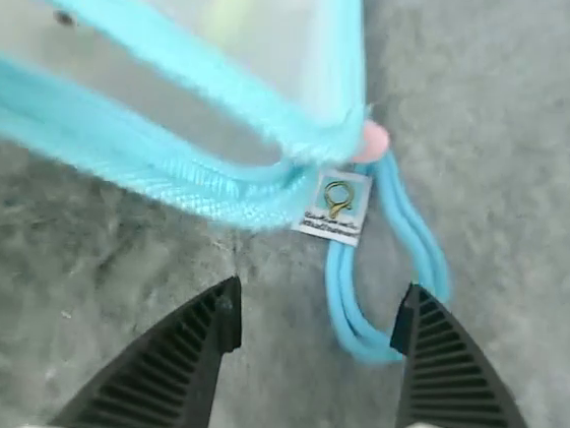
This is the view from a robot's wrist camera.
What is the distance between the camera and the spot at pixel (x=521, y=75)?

23.9 cm

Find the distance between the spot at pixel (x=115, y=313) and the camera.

16.8 cm

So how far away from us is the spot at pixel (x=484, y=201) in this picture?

21.5 cm

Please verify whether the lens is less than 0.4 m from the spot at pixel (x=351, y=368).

yep

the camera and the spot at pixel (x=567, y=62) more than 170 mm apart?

yep

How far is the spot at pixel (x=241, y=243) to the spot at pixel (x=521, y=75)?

17.2 cm

